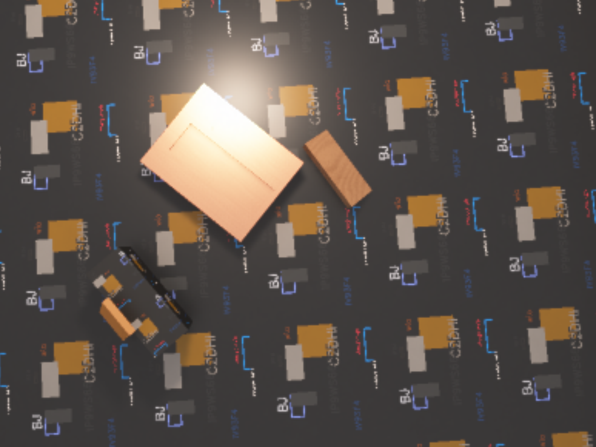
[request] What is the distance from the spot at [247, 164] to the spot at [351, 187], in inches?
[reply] 5.7
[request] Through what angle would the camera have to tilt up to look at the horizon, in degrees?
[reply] 84
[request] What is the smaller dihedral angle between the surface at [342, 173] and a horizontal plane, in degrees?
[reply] 38
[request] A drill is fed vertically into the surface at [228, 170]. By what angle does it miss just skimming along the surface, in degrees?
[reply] 90
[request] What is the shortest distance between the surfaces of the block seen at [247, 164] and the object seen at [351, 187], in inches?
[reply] 0.7
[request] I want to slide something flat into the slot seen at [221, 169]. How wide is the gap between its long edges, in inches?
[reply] 1.8
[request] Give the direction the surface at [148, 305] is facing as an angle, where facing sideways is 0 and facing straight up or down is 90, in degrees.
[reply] 90
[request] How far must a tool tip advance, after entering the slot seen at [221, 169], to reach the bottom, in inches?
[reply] 0.2
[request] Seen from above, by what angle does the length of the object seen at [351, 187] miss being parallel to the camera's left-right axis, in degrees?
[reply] 54
